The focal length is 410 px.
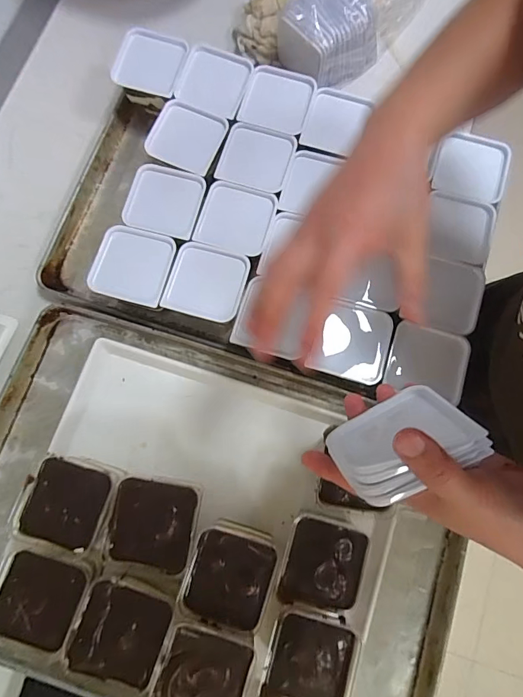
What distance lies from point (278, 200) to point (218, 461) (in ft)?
1.148

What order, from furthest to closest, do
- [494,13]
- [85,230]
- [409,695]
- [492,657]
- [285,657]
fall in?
[492,657] → [85,230] → [409,695] → [285,657] → [494,13]

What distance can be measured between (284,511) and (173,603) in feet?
0.503

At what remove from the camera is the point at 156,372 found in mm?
553

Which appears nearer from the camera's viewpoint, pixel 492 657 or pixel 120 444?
pixel 120 444

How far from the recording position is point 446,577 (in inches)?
19.21

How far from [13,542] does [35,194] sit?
467mm

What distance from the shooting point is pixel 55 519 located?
46.4 centimetres

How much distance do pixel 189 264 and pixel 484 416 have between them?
0.425 meters

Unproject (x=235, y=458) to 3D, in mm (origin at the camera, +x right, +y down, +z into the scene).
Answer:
(-30, 137, 530)

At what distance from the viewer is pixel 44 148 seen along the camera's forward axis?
63.0 centimetres

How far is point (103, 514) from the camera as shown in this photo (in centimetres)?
46.0

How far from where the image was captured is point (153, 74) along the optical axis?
0.571 metres

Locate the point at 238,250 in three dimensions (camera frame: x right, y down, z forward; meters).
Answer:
(-0.027, -0.131, 0.528)

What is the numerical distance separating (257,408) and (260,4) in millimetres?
648

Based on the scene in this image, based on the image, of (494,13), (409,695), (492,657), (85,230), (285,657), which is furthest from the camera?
(492,657)

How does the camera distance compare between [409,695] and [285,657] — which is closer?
[285,657]

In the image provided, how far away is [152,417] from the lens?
0.548 m

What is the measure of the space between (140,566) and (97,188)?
1.687 ft

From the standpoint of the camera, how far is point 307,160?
1.795 ft

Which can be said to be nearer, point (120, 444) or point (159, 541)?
point (159, 541)

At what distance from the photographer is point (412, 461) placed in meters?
0.240

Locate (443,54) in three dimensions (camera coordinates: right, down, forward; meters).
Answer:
(0.143, -0.231, 0.296)
